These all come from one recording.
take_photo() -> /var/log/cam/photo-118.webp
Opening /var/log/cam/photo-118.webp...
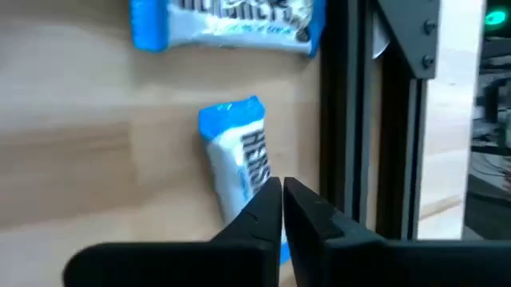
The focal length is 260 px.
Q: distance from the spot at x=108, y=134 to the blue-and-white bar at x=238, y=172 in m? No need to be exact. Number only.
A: 0.06
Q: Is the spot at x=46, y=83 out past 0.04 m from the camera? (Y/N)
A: Y
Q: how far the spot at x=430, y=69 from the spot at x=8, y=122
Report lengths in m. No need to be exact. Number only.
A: 0.21
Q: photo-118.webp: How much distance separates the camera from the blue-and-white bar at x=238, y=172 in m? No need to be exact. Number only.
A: 0.12
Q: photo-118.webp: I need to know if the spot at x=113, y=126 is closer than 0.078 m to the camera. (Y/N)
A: N
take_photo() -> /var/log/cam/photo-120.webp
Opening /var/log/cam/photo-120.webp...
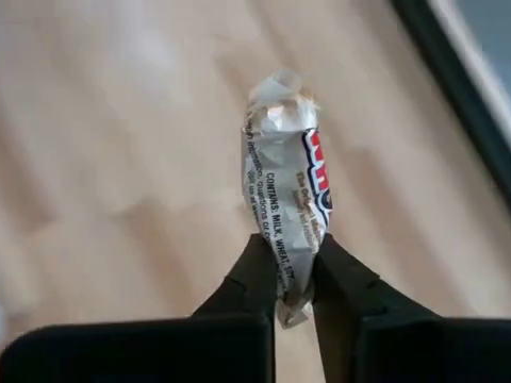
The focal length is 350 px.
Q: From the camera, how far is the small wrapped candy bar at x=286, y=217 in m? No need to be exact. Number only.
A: 0.09
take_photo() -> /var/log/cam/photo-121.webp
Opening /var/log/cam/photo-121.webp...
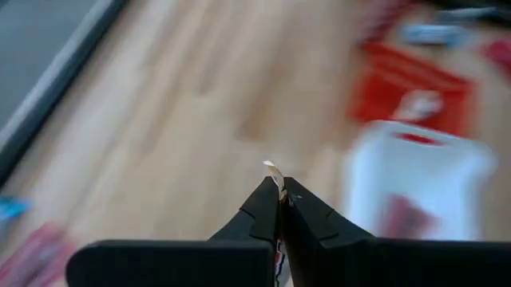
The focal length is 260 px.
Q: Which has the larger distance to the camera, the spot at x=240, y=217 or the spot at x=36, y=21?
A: spot at x=36, y=21
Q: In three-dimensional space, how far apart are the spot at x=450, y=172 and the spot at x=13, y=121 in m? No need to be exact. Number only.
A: 0.58
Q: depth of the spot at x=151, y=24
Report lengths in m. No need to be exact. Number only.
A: 0.41
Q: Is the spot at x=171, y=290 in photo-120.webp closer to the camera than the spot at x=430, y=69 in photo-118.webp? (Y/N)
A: N
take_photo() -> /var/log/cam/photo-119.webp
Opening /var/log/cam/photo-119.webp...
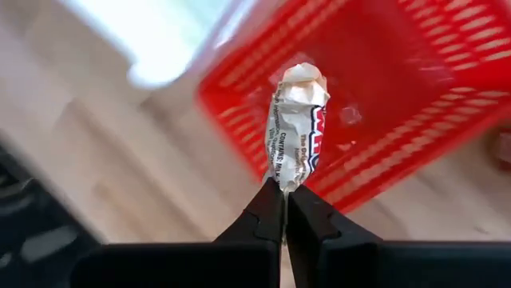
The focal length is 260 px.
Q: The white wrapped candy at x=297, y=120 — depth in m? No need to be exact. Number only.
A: 0.09
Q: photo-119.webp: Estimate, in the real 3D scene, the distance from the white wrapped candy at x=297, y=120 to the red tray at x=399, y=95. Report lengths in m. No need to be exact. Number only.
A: 0.13
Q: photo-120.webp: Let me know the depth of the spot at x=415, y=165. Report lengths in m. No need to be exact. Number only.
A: 0.27
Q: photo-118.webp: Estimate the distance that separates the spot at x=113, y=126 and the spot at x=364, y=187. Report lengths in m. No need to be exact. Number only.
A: 0.13
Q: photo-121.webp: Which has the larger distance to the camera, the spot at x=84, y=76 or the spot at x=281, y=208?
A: spot at x=84, y=76
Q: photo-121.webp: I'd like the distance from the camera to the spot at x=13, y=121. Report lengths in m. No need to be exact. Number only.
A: 0.33
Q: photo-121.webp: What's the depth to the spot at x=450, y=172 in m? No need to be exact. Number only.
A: 0.34
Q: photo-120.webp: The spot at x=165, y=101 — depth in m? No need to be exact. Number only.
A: 0.28
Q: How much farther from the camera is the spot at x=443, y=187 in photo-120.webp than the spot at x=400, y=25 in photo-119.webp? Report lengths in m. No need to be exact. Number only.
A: 0.10
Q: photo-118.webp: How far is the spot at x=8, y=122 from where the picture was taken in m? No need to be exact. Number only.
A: 0.09
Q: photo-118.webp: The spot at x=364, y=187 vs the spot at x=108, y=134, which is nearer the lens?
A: spot at x=108, y=134
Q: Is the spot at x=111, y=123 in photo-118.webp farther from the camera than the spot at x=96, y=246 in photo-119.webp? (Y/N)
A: N
